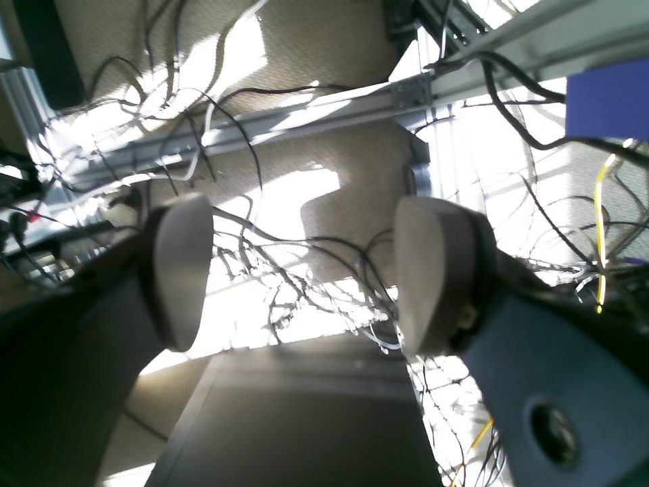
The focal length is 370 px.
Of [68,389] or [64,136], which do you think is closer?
[68,389]

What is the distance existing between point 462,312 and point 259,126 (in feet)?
1.36

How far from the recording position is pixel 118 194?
48.5 cm

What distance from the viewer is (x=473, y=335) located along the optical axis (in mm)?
82

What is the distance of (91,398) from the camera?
2.66 inches

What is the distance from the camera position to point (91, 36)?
1.409ft

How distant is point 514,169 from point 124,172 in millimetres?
502

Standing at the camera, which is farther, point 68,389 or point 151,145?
point 151,145

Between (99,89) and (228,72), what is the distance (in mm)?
170

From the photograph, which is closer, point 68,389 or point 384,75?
point 68,389

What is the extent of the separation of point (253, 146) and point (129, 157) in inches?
6.49

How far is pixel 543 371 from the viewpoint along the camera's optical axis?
0.218 feet

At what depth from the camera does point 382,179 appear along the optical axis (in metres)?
0.46

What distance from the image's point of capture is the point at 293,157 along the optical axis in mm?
464

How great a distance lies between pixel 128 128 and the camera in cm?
45.8

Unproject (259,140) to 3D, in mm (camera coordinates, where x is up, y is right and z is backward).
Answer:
(128, -81, -456)

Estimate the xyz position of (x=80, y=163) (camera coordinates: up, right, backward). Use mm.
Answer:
(107, -326, -477)

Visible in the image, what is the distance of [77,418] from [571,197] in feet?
1.81

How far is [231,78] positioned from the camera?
431mm

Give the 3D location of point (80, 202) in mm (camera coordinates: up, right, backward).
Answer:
(56, -332, -486)

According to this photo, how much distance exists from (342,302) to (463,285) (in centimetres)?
44.5
